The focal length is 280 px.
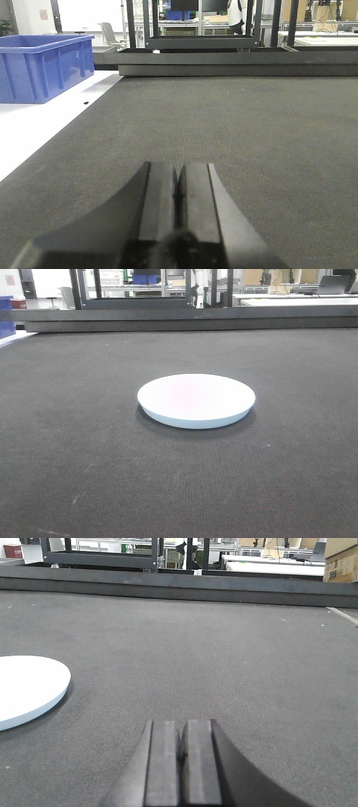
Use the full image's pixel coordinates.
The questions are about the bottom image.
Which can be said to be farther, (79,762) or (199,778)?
(79,762)

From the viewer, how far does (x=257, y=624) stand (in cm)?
74.7

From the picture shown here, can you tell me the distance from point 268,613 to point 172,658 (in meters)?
0.461

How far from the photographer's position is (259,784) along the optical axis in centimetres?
7.5

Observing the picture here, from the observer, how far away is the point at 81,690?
0.406 metres

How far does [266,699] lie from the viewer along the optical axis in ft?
1.337

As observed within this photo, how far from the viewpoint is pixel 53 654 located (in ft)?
1.676

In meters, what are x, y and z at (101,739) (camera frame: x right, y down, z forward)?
(-0.087, 0.086, 0.313)

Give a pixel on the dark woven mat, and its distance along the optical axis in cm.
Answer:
(234, 662), 52.6 cm

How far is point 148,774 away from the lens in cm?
8.3

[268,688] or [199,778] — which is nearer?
[199,778]

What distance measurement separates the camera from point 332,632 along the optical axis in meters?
0.708

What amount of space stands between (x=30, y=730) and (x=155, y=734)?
277 mm

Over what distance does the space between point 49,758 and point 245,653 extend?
40.6cm

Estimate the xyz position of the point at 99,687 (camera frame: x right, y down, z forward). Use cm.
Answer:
(-11.9, 3.7, 41.6)

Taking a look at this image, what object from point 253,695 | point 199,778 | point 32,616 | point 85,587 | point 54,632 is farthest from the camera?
point 85,587

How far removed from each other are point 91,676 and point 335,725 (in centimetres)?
35.8

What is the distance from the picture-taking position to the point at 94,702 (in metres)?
0.380
